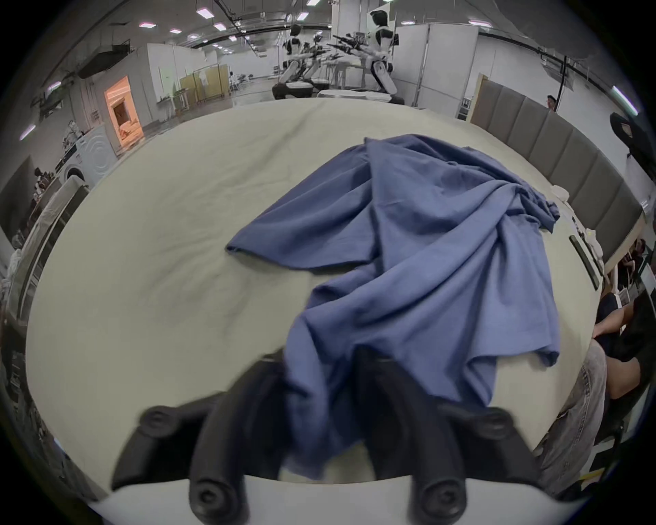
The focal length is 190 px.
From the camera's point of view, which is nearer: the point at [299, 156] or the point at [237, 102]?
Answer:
the point at [299, 156]
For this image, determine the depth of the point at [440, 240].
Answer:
6.1 inches
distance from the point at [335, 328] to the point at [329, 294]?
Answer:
1.1 inches
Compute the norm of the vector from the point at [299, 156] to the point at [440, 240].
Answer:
8.7 inches
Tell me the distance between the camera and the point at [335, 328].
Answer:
5.0 inches
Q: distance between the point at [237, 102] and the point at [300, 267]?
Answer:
214.4 inches
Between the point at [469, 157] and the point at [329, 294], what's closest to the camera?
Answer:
the point at [329, 294]
